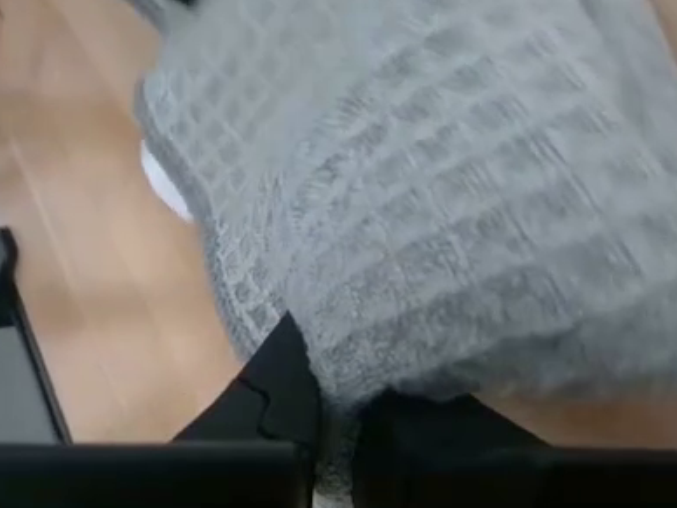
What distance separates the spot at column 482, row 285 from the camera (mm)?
75 mm
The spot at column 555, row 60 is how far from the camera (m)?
0.086 m
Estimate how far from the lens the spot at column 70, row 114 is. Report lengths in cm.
25.2 cm
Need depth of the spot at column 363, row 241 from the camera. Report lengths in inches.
3.3 in
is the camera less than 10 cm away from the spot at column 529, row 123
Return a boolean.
true
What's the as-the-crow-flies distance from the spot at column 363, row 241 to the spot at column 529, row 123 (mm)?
28 mm
